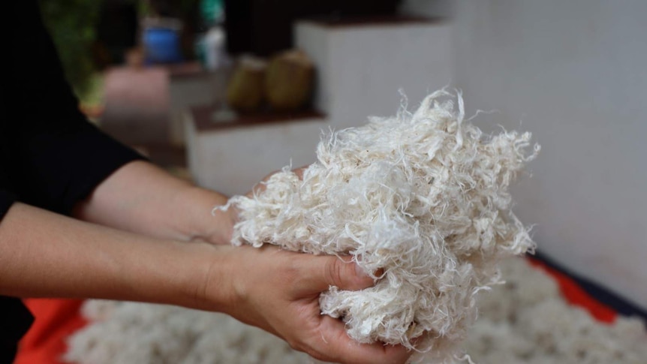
| the white fibre bundle seen at (401, 221) width, estimated (mm) | 250 |
| lens-to-white fibre bundle seen at (401, 221) distance (mm) | 717 |
